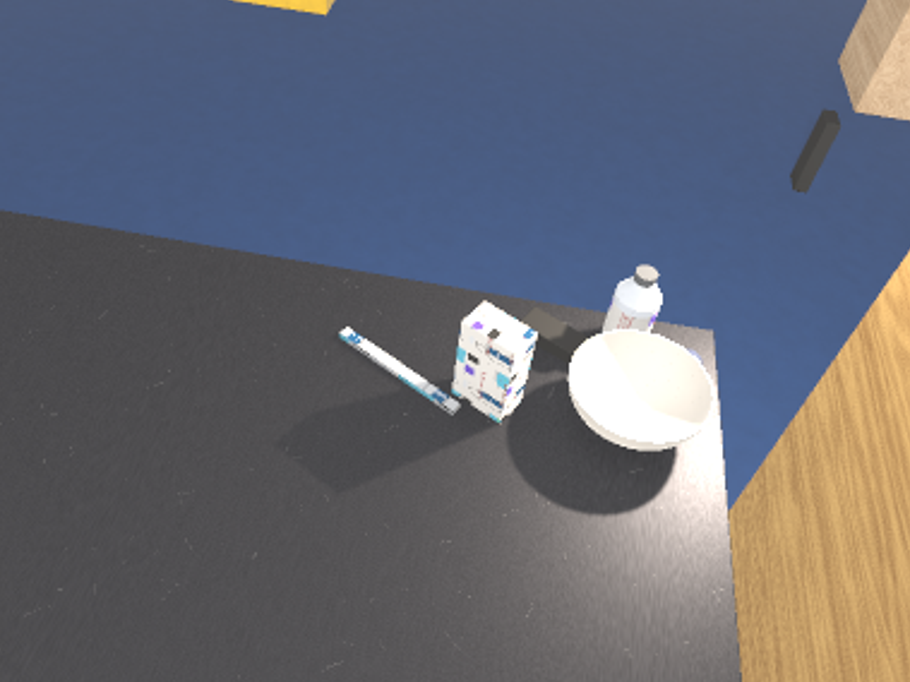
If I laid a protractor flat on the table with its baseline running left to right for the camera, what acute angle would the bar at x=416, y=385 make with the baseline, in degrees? ~39°
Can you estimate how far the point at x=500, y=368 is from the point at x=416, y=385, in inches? ~6 in
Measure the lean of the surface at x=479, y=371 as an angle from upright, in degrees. ~0°
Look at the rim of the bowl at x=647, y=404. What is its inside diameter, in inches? ~7 in
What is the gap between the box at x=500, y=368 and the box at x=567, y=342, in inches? ~4 in
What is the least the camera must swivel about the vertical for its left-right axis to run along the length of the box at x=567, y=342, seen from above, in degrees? ~37°
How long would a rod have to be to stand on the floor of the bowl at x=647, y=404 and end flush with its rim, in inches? ~3 in
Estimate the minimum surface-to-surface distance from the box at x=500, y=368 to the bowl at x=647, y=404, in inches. ~2 in
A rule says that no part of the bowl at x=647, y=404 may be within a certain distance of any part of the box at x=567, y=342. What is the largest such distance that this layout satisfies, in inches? ~1 in
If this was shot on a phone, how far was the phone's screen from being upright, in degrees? ~47°
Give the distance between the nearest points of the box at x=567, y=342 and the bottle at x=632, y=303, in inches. ~1 in
